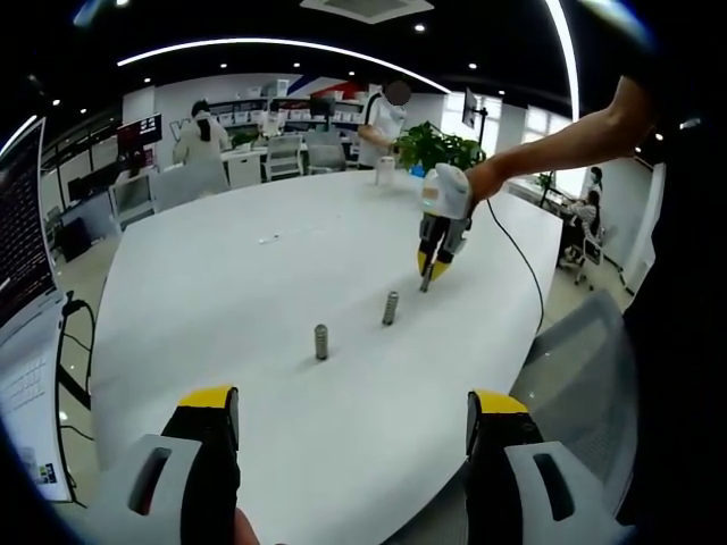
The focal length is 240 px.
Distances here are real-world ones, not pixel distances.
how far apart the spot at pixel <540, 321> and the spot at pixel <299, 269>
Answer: 50.9 cm
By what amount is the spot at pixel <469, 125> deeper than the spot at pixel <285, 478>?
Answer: 157.9 cm
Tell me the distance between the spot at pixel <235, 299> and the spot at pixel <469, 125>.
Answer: 242.9 cm
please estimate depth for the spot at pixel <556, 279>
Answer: 210.8 cm
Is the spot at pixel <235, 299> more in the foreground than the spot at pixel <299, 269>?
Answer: yes
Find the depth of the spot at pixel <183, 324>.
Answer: 31.6 cm
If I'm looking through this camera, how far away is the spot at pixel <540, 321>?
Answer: 38.7 cm
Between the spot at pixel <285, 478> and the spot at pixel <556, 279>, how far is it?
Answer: 308.6 cm
